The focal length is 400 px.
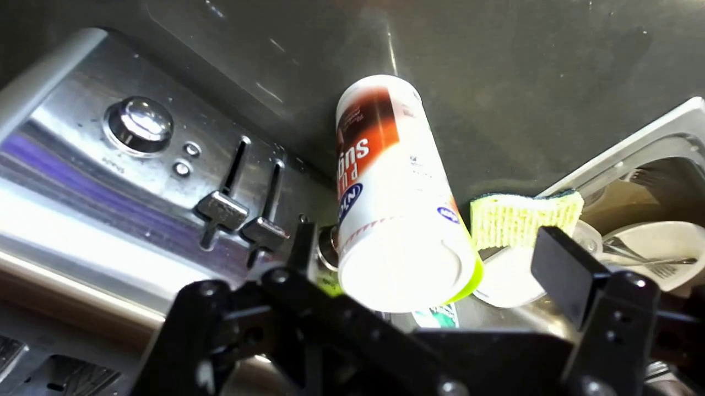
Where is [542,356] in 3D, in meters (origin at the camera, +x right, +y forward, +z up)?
(0.042, 0.089, -0.035)

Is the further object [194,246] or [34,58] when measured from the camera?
[34,58]

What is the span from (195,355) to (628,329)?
94mm

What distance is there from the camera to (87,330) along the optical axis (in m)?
0.22

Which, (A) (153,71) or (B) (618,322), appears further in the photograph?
(A) (153,71)

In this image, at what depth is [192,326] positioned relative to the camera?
0.09 metres

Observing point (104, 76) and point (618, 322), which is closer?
point (618, 322)

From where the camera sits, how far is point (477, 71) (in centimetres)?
34.3

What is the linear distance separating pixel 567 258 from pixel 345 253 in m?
0.12

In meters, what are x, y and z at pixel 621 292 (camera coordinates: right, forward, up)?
(0.074, 0.111, -0.026)

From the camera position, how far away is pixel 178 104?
286 mm

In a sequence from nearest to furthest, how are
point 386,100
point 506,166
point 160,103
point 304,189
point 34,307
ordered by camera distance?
point 34,307, point 160,103, point 386,100, point 304,189, point 506,166

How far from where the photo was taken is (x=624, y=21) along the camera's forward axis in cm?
31.8

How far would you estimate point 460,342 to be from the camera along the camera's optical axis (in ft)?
0.30

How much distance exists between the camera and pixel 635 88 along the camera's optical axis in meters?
0.36

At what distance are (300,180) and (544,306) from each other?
621mm

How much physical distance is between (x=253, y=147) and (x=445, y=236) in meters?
0.18

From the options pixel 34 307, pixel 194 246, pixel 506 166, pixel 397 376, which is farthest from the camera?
pixel 506 166

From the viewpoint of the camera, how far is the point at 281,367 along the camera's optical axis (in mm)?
111

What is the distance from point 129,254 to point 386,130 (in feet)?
0.58

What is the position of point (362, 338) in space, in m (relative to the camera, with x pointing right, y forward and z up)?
(0.002, 0.084, -0.029)

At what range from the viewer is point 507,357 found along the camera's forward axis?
89 mm

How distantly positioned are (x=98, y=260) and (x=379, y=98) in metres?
0.21
